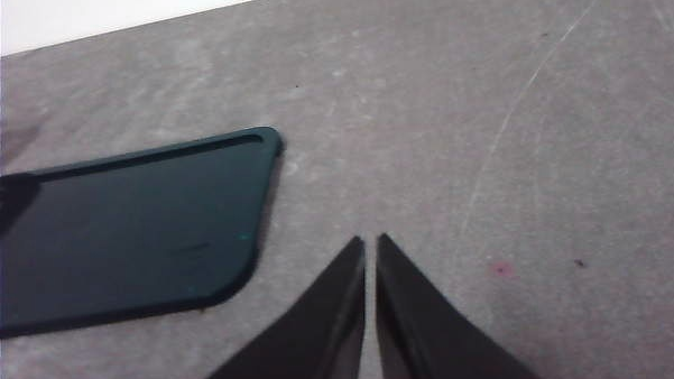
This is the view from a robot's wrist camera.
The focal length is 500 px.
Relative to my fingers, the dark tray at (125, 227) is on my left.
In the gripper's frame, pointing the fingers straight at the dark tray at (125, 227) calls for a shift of 16.3 cm to the left and 11.2 cm down.
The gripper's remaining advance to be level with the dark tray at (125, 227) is 19.1 cm.
